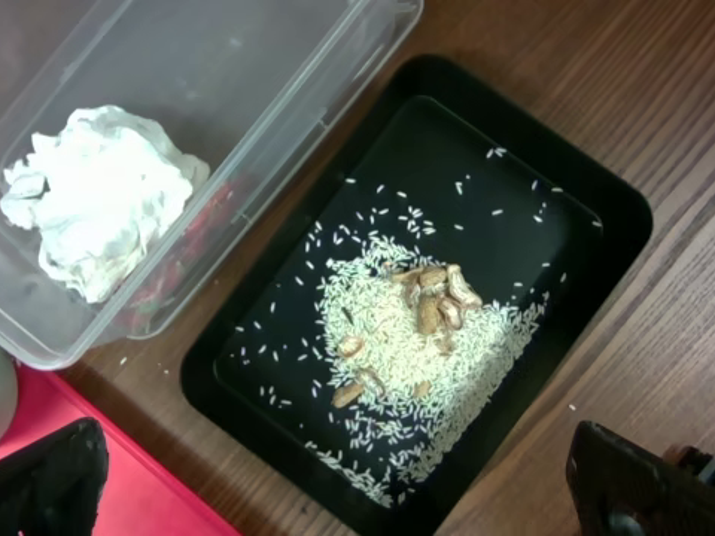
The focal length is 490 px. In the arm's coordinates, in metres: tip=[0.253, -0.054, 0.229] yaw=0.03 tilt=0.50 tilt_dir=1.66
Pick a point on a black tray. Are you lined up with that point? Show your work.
Black tray: at (441, 119)
Spot straight below the gripper: (348, 342)
Offset right in the picture ≈ 0.064 m
Offset up in the picture ≈ 0.154 m
Picture right, in the arm's axes = (cos(yaw), sin(yaw)) = (cos(0.03), sin(0.03)) = (1.000, 0.030)
Picture up, in the arm's axes = (-sin(yaw), cos(yaw)) = (-0.030, 1.000)
Move = offset right × picture right + offset up × picture up = 0.064 × (1.000, 0.030) + 0.154 × (-0.030, 1.000) = (0.059, 0.156) m
Target = tip + move = (0.253, -0.054) + (0.059, 0.156) = (0.312, 0.102) m
Length of the move = √(0.059² + 0.156²) = 0.167 m
Lined up (within 0.02 m)? 0.167 ≥ 0.02, so no
